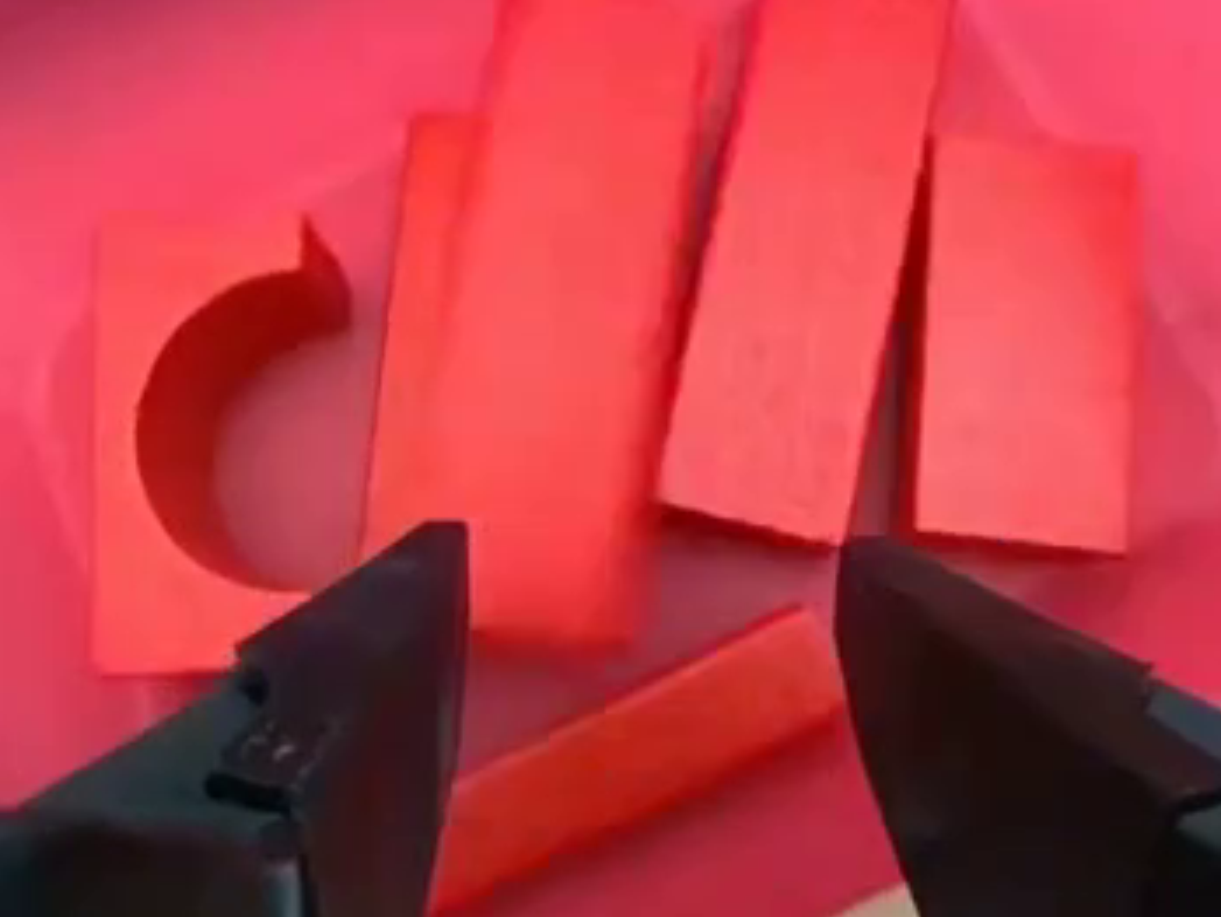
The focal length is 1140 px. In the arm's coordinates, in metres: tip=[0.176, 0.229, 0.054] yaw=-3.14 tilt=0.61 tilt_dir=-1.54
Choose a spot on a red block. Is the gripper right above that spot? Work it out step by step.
Red block: pixel (848, 43)
Spot straight below the gripper: (647, 623)
Gap right in the picture ≈ 0.026 m
Gap up in the picture ≈ 0.071 m
Picture right, in the arm's axes = (cos(yaw), sin(yaw)) = (cos(-3.14), sin(-3.14)) = (-1.000, -0.002)
Picture up, in the arm's axes = (-sin(yaw), cos(yaw)) = (0.002, -1.000)
Move = gap right * picture right + gap up * picture up = 0.026 * (-1.000, -0.002) + 0.071 * (0.002, -1.000) = (-0.026, -0.071) m
Target = tip + move = (0.176, 0.229) + (-0.026, -0.071) = (0.150, 0.158) m
Length of the move = sqrt((-0.026)^2 + (-0.071)^2) = 0.076 m
Lined up (within 0.02 m)? 0.076 >= 0.02, so no
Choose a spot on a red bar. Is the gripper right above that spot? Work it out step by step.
Red bar: pixel (638, 757)
Spot straight below the gripper: (647, 623)
Gap right in the picture ≈ 0.000 m
Gap up in the picture ≈ -0.016 m
Picture right, in the arm's axes = (cos(yaw), sin(yaw)) = (cos(-3.14), sin(-3.14)) = (-1.000, -0.002)
Picture up, in the arm's axes = (-sin(yaw), cos(yaw)) = (0.002, -1.000)
Move = gap right * picture right + gap up * picture up = 0.000 * (-1.000, -0.002) + (-0.016) * (0.002, -1.000) = (0.000, 0.016) m
Target = tip + move = (0.176, 0.229) + (0.000, 0.016) = (0.176, 0.245) m
Length of the move = sqrt(0.000^2 + 0.016^2) = 0.016 m
Lined up (within 0.02 m)? 0.016 < 0.02, so yes
